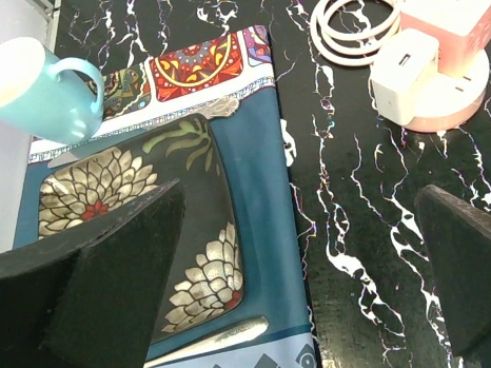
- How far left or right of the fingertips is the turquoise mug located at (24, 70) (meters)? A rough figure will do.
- 0.28 meters to the left
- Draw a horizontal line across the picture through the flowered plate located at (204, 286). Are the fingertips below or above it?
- above
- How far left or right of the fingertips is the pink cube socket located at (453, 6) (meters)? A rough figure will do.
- 0.11 meters to the right
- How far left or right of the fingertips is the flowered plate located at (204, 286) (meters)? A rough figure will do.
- 0.08 meters to the left
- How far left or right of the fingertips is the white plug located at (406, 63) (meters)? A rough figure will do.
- 0.08 meters to the right
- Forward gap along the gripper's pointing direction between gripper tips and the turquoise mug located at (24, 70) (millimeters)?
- 230 millimeters
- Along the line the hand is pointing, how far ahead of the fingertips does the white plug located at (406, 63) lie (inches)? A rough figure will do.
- 6 inches
